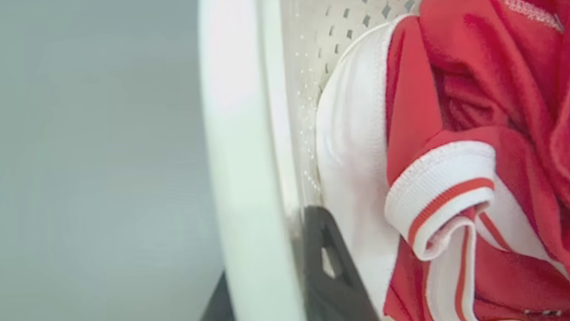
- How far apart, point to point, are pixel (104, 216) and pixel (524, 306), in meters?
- Close to 0.196 m.
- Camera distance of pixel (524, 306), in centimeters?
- Its depth is about 17.1 cm.
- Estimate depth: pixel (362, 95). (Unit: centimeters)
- The camera is 16.7 cm from pixel (362, 95).
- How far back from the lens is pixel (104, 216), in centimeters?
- About 22.8 cm from the camera.
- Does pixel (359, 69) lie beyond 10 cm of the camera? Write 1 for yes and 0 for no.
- 1
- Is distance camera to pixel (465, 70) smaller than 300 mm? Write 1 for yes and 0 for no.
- 1
